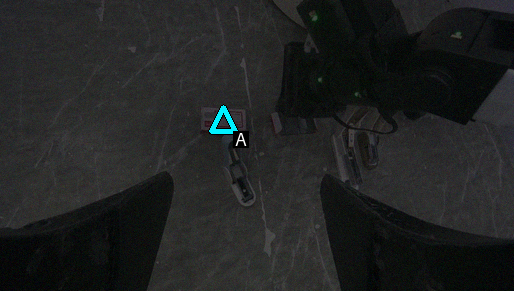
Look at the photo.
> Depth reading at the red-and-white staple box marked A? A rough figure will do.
40 centimeters
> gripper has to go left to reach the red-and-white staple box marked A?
yes
